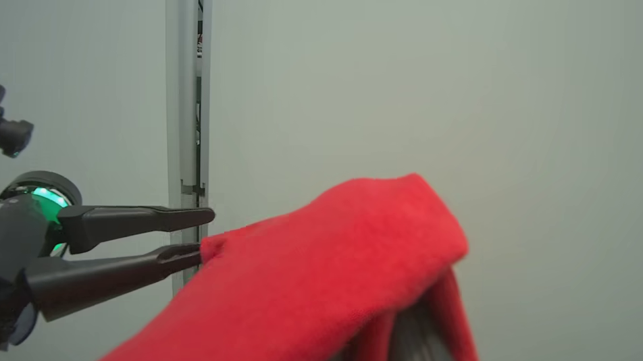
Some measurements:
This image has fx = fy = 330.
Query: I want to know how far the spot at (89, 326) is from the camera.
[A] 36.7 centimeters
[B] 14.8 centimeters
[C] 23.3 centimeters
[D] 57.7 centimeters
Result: [D]
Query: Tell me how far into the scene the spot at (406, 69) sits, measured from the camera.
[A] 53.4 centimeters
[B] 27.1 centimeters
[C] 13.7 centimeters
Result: [A]
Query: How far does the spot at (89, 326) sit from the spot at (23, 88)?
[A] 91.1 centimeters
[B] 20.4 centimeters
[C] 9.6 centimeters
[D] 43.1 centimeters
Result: [D]
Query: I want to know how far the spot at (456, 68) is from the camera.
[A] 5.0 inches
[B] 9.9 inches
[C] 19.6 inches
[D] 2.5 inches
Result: [C]
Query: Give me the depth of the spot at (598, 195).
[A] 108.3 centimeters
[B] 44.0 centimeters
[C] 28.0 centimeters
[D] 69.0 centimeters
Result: [B]
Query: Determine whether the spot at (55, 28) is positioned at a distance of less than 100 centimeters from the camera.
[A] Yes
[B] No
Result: [A]
